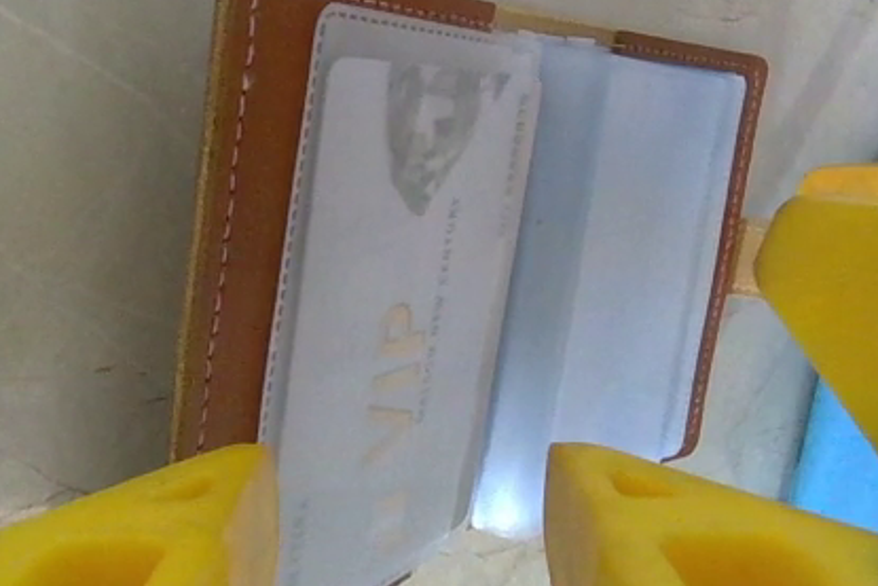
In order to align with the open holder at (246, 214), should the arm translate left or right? The answer is left.
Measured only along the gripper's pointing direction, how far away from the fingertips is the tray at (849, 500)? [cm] That'd be 12.1 centimeters.
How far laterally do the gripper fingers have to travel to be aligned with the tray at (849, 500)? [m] 0.141 meters right, more or less.
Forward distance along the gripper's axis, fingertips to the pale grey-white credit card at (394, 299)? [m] Something like 0.037 meters.
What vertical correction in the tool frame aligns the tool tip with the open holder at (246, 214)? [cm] It's 2.3 centimeters up in the gripper's frame.
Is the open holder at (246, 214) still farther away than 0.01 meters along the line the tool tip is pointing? yes
